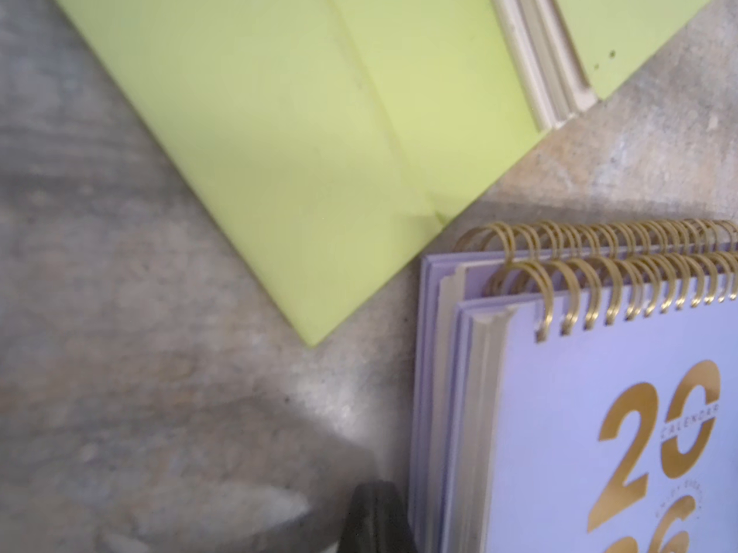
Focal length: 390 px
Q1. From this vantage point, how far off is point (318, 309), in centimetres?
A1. 7.7

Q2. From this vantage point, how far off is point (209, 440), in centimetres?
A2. 7.6

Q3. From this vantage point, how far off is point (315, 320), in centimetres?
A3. 7.7

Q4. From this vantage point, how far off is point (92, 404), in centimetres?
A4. 6.6

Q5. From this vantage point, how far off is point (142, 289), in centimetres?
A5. 6.7

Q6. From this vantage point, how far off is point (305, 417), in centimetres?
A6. 8.5

